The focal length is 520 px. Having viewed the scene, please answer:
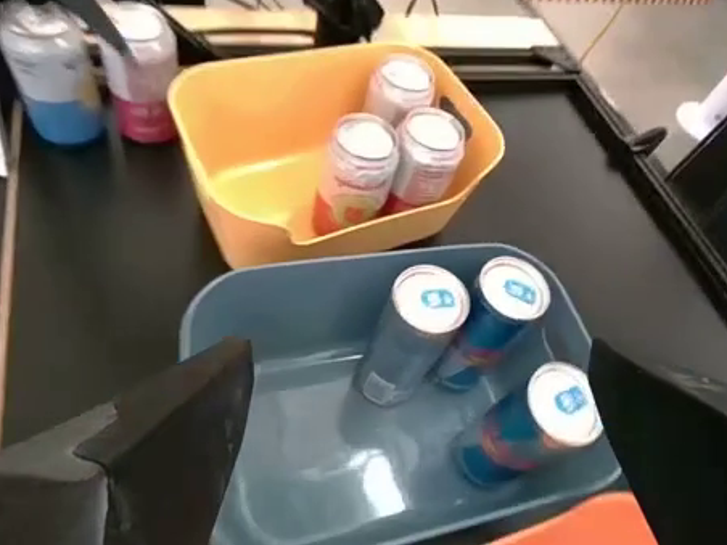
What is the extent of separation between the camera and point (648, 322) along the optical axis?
1.822 feet

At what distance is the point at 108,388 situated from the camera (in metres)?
0.408

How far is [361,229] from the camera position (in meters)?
0.440

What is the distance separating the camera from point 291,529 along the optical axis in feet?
1.233

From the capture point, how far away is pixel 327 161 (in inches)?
17.54

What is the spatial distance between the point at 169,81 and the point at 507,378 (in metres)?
0.419

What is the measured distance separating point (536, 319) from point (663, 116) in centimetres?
251.1

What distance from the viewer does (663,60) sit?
2697 mm

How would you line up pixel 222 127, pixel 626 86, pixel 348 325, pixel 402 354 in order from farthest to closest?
pixel 626 86 > pixel 222 127 > pixel 348 325 > pixel 402 354

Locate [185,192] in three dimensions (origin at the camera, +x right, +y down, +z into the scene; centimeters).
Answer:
(-17.9, -8.1, 52.9)

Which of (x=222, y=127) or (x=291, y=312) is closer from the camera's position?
(x=291, y=312)

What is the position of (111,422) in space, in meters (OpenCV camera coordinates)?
(-0.033, 0.020, 0.068)

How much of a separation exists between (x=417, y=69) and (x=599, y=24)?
2.852 meters

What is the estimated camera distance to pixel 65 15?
457mm

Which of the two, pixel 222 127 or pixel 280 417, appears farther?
pixel 222 127

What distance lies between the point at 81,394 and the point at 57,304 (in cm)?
8.6

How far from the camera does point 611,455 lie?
342 mm

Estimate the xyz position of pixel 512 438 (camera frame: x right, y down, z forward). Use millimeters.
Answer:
(97, 107, 337)

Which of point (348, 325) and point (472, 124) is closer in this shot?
point (348, 325)

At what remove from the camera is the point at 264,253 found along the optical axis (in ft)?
1.366

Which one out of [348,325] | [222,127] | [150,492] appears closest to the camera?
[150,492]

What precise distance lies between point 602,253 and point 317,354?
1.202ft

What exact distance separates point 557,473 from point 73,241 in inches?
17.61
